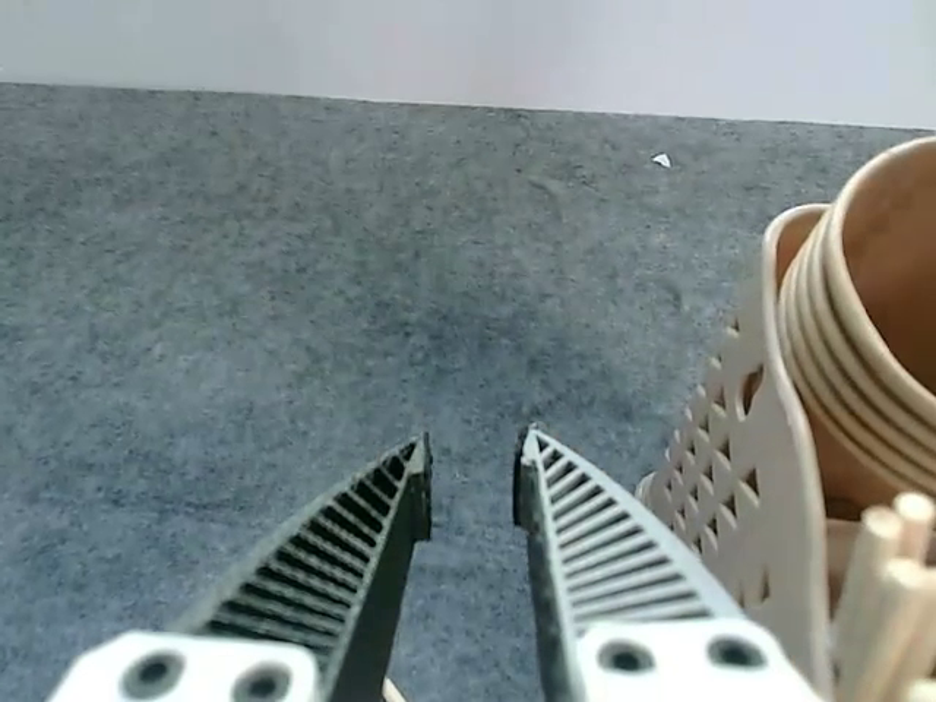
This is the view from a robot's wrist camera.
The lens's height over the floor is 26.9 centimetres.
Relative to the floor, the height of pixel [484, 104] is 0.0 centimetres.
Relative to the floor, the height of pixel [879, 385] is 17.1 centimetres.
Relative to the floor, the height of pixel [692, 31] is 5.4 centimetres.
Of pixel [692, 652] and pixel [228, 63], pixel [228, 63] is lower.
